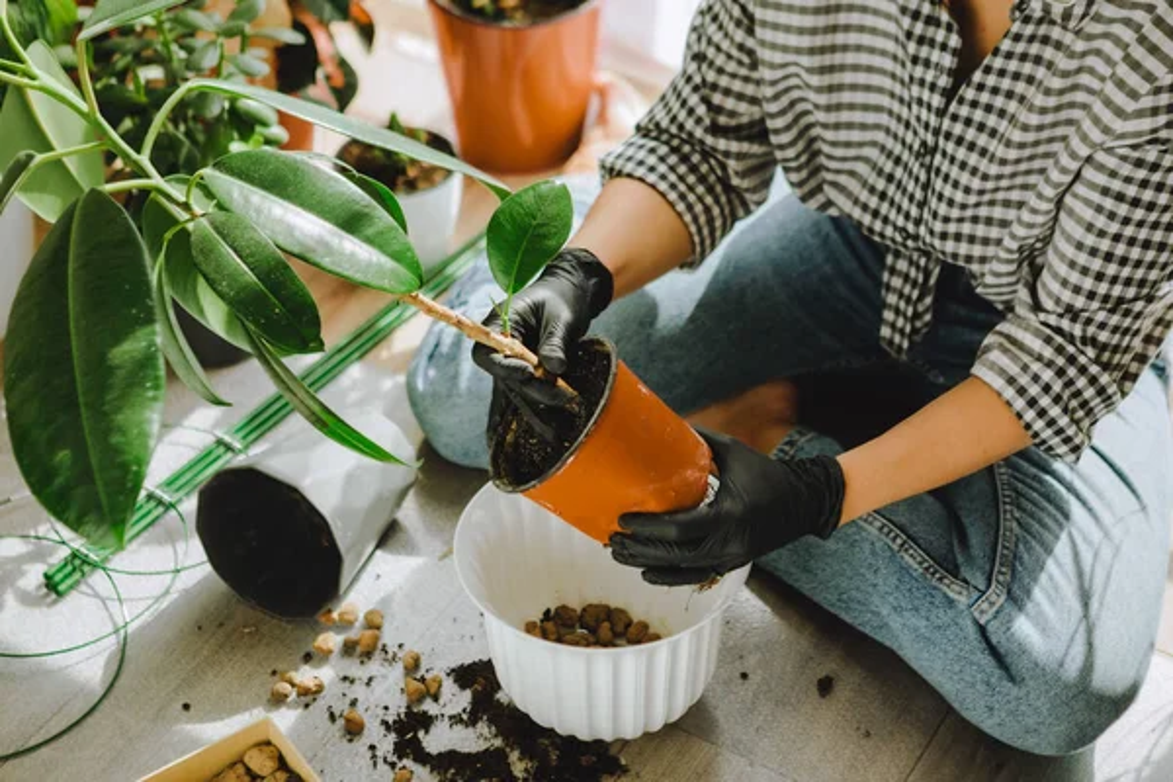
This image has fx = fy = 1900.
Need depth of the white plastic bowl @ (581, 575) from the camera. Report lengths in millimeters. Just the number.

1570

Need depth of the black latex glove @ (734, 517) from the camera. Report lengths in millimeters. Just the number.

1378

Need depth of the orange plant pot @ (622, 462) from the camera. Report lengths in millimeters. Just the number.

1290

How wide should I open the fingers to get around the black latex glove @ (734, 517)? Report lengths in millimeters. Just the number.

102

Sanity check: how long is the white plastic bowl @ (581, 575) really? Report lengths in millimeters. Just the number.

228

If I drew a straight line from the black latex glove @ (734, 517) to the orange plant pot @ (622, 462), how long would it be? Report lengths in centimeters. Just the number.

12.9

